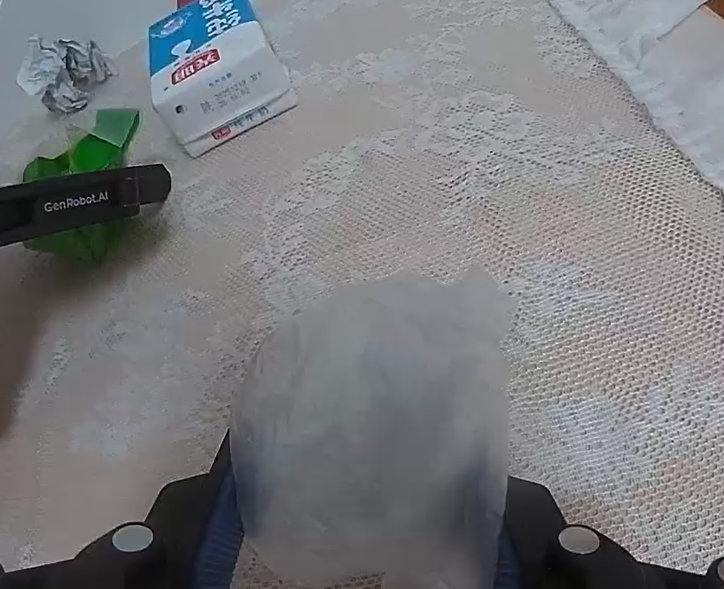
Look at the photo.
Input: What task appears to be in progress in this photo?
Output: Picking up discarded items.
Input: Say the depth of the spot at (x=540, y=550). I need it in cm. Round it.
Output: 8
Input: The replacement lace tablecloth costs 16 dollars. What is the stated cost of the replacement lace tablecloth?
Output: The replacement lace tablecloth costs 16 dollars.
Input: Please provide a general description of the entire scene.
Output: A gripper in the foreground holds a whitish, translucent, crumpled plastic item above a surface covered with a pale lace cloth. Towards the upper left are a blue and white carton, a crumpled silvery-grey item, and a green translucent item beside a black bar. White material is visible in the upper right corner.
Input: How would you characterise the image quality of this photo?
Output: The image is somewhat soft, with muted colours and subdued lighting.
